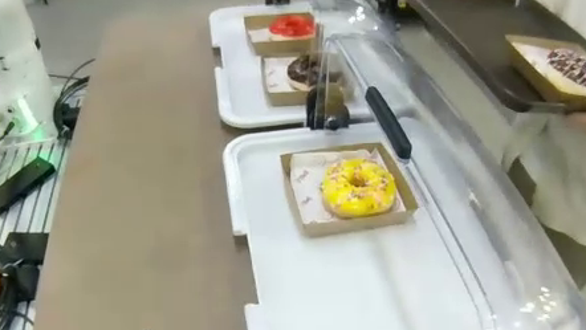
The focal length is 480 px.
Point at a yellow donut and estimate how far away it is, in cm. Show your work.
Pixel: (358, 190)
Edges: (321, 188), (395, 188)
Apparent span = 395 − 321 = 74 px
True span ≈ 9.2 cm
Distance from the camera = focal length × true span ÷ apparent span = 480 × 9.2 ÷ 74 = 59.7 cm
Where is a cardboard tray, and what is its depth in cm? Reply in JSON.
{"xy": [256, 21], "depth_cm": 95.0}
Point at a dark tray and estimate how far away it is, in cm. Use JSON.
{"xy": [473, 24], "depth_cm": 62.1}
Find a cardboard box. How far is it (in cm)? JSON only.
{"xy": [314, 229], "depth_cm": 55.8}
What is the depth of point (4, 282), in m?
0.682
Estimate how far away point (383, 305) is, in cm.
49.7
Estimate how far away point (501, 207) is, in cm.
35.7
